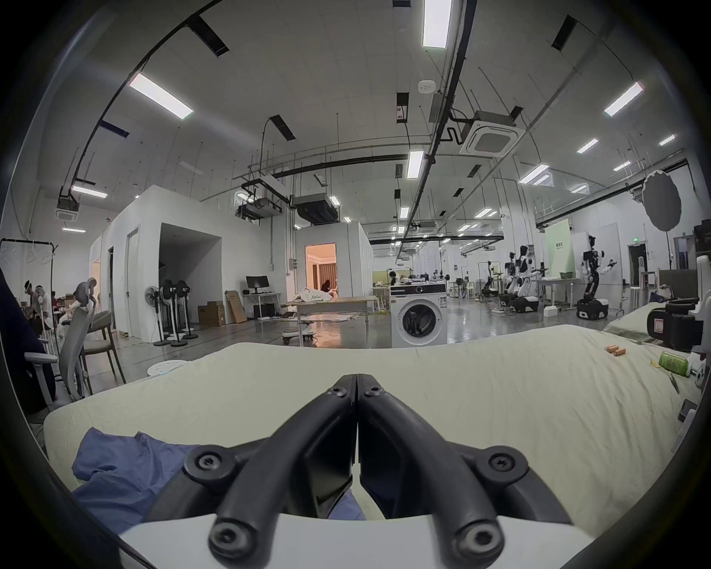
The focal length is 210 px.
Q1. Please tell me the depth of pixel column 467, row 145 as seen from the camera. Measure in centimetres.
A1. approx. 293.3 cm

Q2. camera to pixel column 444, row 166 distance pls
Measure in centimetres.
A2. approx. 667.6 cm

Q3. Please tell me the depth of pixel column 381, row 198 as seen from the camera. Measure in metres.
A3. approx. 8.531 m

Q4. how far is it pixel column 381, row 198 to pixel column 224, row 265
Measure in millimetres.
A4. approx. 6724 mm

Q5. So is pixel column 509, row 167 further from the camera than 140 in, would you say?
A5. yes

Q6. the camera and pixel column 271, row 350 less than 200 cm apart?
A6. yes

